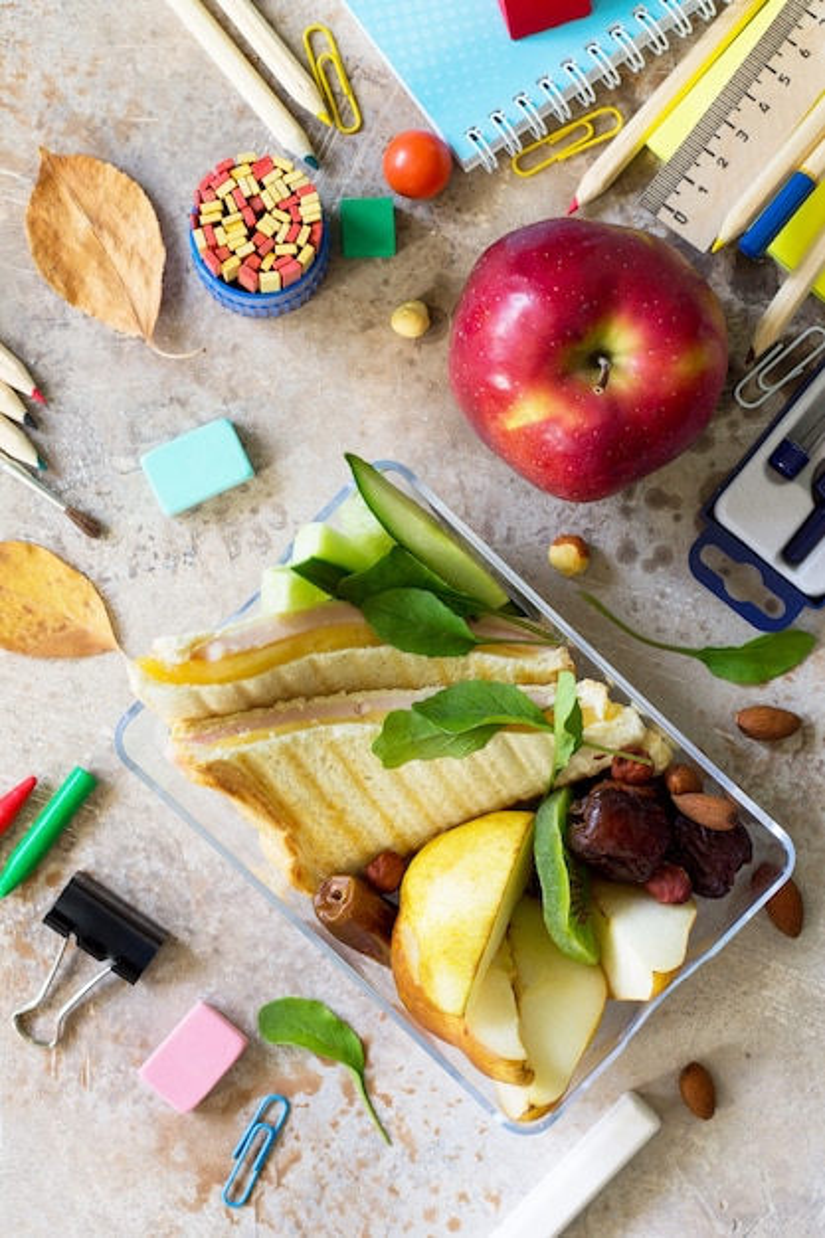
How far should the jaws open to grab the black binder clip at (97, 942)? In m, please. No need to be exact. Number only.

0.04

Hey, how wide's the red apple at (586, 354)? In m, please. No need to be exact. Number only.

0.08

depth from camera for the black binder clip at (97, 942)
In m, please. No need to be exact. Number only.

0.65

